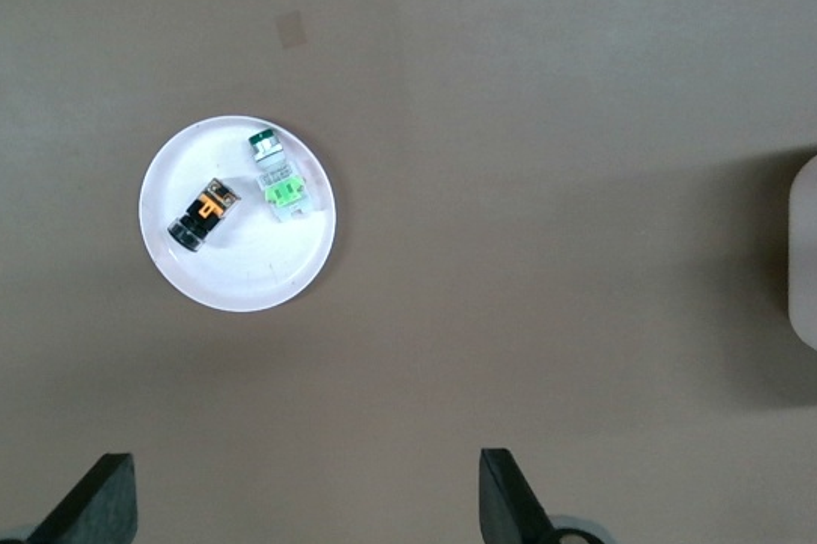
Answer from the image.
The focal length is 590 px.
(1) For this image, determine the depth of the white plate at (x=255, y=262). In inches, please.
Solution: 22.5 inches
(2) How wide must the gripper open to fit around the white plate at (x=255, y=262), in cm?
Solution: 18.6 centimeters
